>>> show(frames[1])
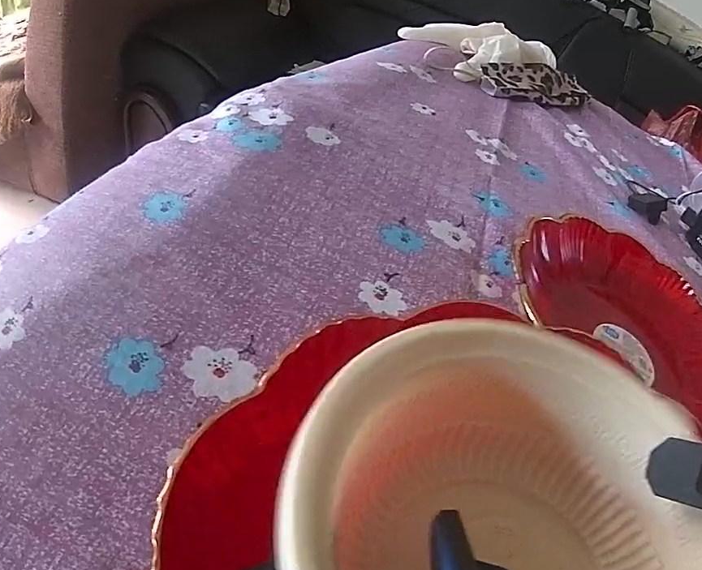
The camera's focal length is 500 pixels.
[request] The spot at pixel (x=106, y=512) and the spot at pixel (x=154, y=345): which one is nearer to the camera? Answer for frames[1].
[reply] The spot at pixel (x=106, y=512)
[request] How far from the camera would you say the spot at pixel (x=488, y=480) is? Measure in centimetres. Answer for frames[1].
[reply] ~14.4 cm
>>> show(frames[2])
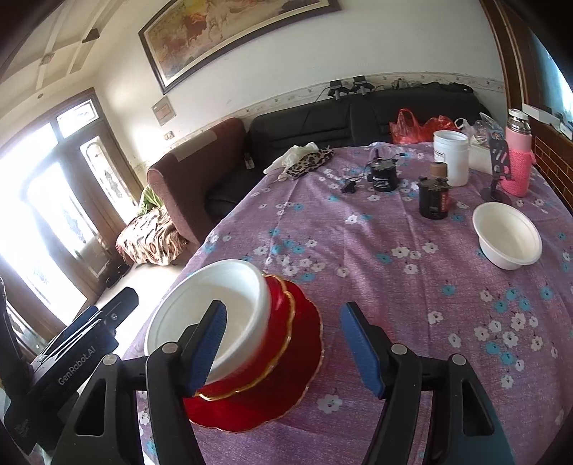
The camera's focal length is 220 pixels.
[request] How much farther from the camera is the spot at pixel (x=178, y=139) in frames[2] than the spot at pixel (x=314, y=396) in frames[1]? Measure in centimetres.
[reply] 197.5 cm
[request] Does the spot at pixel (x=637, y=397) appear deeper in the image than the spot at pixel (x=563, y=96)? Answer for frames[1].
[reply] No
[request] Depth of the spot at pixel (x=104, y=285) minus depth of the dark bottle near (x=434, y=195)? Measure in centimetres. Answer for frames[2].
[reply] ~189.6 cm
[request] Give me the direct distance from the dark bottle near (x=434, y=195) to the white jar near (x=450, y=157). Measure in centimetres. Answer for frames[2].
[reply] ~13.6 cm
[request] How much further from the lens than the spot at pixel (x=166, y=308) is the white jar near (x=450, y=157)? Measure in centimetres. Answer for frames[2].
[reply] ~8.6 cm
